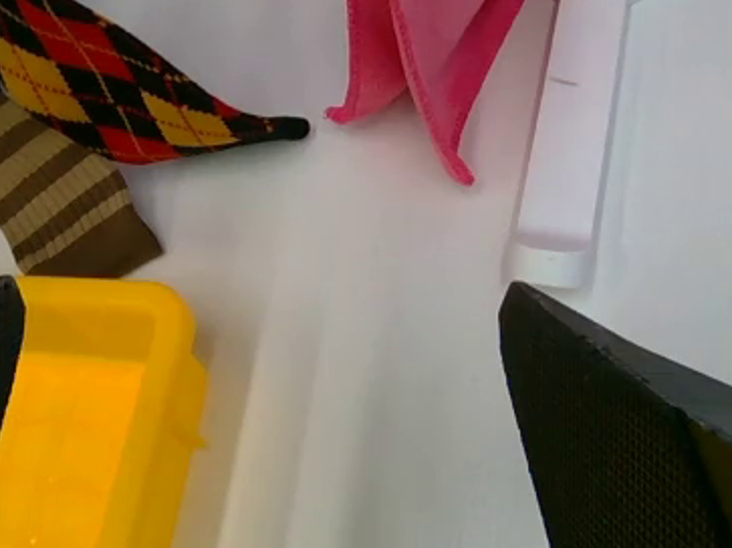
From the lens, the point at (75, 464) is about 13 inches away.
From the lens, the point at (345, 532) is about 12 inches away.
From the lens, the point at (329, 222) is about 14 inches away.
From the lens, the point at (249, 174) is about 15 inches away.
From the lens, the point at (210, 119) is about 13 inches away.
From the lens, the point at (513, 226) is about 14 inches away.
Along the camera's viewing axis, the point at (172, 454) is 12 inches out.
